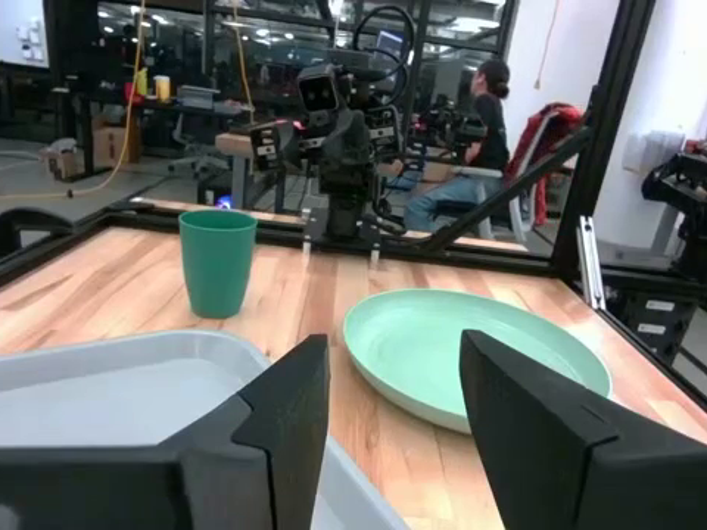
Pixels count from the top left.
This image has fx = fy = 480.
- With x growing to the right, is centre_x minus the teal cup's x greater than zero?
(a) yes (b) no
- (a)
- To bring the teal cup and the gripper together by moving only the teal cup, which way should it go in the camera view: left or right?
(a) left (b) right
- (b)
